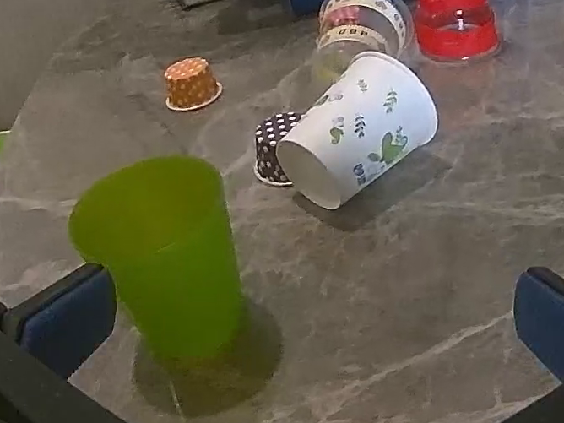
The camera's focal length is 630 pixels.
Query: If the orange liner at 189,82 were nudged toward the picture's centre line, which way would it travel, left or right?
a. right
b. left
Result: a. right
Query: If a cursor moved straight across the picture from left to right, would it pass the white paper cup before the dotted dark liner at 268,142?
a. no
b. yes
Result: a. no
Query: If I drag the orange liner at 189,82 straight toward the white paper cup, which way does it move in the image, right or left?
a. right
b. left
Result: a. right
